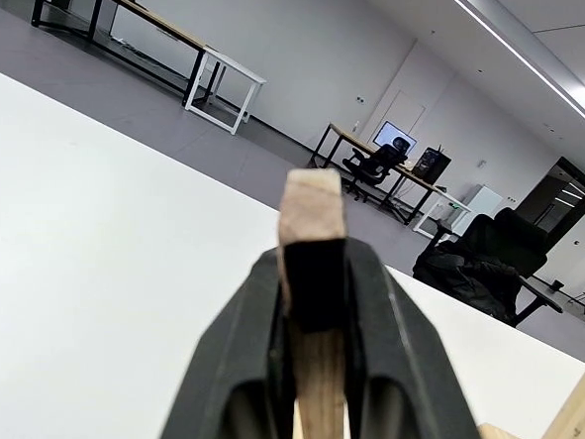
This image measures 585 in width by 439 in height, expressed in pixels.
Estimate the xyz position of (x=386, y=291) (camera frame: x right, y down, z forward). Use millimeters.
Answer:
(21, 16, 65)

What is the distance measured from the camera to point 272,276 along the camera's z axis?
7.3 cm

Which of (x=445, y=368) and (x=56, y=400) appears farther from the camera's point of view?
(x=56, y=400)

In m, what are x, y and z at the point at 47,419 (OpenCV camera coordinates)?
(-0.129, 0.105, 0.153)

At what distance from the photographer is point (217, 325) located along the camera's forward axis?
6.4 cm

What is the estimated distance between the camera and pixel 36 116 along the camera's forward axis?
41.3cm

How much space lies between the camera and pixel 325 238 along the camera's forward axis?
0.198ft

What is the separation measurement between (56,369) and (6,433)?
0.129ft

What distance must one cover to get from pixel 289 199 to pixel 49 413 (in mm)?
188

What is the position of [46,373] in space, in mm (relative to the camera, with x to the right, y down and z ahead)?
(-142, 89, 171)

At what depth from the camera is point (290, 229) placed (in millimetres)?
63

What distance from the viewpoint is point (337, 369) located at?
7.3 cm

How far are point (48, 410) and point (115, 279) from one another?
114 mm

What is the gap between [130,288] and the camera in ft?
0.84

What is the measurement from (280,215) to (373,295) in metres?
0.03

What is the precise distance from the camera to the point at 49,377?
0.17 m

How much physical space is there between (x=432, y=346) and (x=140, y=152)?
0.51 meters

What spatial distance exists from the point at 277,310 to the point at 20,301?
0.23 meters

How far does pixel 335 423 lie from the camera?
0.274ft
